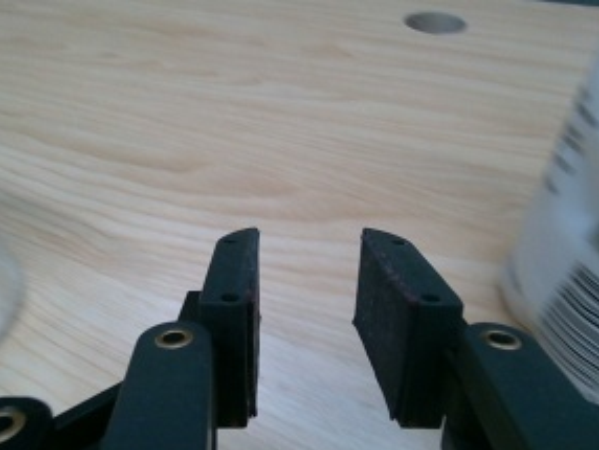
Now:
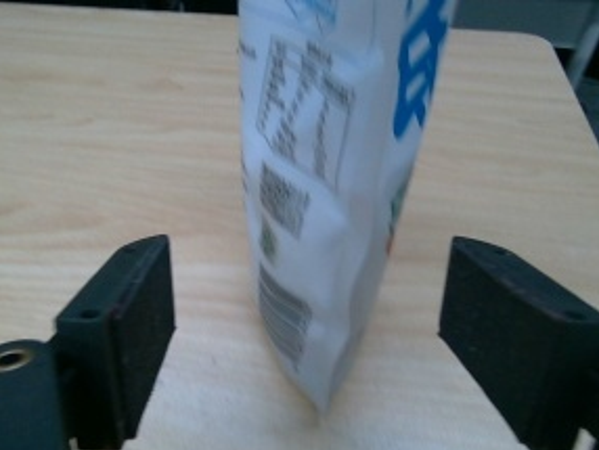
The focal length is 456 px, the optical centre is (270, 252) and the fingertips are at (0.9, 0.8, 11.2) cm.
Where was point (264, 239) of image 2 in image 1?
out of view
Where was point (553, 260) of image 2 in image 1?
out of view
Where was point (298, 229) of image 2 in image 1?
out of view
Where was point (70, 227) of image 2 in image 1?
[258, 193]
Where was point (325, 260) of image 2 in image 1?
out of view
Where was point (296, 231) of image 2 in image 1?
out of view
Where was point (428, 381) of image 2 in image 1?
out of view
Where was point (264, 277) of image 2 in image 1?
[584, 282]
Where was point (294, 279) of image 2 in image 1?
out of view
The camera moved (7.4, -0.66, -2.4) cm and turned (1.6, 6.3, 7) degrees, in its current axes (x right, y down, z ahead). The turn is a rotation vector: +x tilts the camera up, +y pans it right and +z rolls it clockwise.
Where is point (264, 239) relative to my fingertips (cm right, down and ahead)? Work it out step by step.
Match in image 1: out of view, so can't triangulate
Depth ≈ 14.1 cm
Right of the camera = (x - centre x) * depth / focal length = (264 - 270) * 14.1 / 456 = -0.2 cm
Down from the camera = (y - centre y) * depth / focal length = (239 - 252) * 14.1 / 456 = -0.4 cm
Offset = (right, down, depth) - fingertips = (-0.2, -0.4, 14.1) - (0.9, 0.8, 11.2) = (-1.1, -1.2, 2.9) cm
Would closing now pinch that exact spot? no
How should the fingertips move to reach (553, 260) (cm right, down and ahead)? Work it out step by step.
Match in image 1: out of view, so can't triangulate
Depth ≈ 21.5 cm
Right of the camera ≈ 13.5 cm
Down from the camera ≈ 0.4 cm
Offset = (right, down, depth) - fingertips = (13.5, 0.4, 21.5) - (0.9, 0.8, 11.2) = (12.6, -0.4, 10.3) cm
Would closing now pinch that exact spot? no
